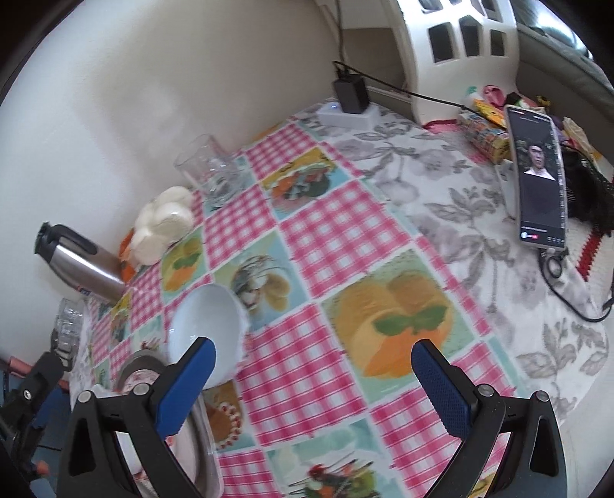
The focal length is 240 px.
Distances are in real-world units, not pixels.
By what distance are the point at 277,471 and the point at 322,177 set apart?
1.244ft

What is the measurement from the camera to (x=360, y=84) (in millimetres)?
283

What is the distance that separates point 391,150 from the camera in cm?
30.5

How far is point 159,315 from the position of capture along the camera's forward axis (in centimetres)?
34.0

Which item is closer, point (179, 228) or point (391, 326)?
point (391, 326)

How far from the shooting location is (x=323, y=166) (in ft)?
1.101

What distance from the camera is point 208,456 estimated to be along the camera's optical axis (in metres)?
0.152

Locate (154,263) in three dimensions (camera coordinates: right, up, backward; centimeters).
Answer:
(-31.6, 1.3, -40.3)

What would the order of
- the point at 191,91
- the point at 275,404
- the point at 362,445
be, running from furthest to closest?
1. the point at 191,91
2. the point at 275,404
3. the point at 362,445

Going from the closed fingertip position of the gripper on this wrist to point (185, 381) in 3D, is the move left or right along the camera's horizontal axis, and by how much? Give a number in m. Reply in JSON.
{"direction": "left", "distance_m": 0.051}

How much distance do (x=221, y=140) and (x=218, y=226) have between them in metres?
0.276

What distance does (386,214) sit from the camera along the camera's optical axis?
0.261m

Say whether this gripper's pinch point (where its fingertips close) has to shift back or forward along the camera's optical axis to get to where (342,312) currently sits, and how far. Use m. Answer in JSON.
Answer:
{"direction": "forward", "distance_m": 0.103}

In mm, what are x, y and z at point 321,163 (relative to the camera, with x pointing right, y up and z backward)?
(15, 166, -342)

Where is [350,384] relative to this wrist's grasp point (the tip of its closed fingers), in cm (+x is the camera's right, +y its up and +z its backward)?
(3.6, -6.9, -7.0)

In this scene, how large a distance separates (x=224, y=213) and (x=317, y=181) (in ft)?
0.553

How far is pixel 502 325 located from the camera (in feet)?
0.540

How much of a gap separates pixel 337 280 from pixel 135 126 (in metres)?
0.547

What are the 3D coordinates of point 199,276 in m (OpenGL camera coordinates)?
(-0.171, -0.010, -0.334)

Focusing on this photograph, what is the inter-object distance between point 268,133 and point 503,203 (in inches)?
18.17

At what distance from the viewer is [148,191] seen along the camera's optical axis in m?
0.479

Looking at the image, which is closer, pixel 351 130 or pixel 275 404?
pixel 275 404

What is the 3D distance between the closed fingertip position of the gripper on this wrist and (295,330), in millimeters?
118

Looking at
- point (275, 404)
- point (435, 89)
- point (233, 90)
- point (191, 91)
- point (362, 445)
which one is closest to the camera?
point (362, 445)

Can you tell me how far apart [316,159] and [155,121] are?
390mm

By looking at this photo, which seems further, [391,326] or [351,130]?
[351,130]

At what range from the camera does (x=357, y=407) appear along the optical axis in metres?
0.187
